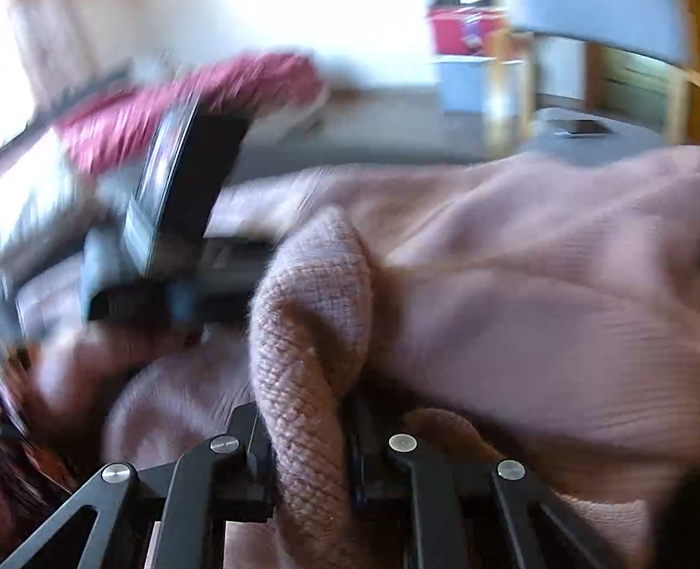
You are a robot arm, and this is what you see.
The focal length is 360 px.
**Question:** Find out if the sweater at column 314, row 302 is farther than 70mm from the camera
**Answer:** Yep

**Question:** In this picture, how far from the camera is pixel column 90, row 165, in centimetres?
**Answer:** About 90.8cm

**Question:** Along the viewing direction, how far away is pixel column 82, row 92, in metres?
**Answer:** About 2.125m

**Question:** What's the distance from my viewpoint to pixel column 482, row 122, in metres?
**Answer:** About 1.817m

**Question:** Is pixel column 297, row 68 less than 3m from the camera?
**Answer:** Yep

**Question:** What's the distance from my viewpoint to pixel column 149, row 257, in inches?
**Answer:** About 4.8in

